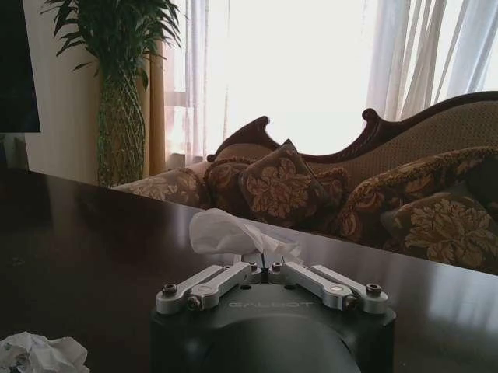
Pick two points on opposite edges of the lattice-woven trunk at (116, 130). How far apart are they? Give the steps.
Actual size ≈ 27.4 cm
Edges: (99, 130), (144, 130)
Size in the image = 144 - 99 = 45 px
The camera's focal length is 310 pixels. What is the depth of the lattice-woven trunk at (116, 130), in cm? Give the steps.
Distance = focal length * actual size / size in the image = 310 * 27.4 / 45 = 188.8 cm
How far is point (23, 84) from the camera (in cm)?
190.6
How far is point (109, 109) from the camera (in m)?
1.899
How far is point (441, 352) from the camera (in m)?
0.228
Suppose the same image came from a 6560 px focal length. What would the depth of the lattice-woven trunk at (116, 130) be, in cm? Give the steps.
Distance = focal length * actual size / size in the image = 6560 * 27.4 / 45 = 3994.3 cm
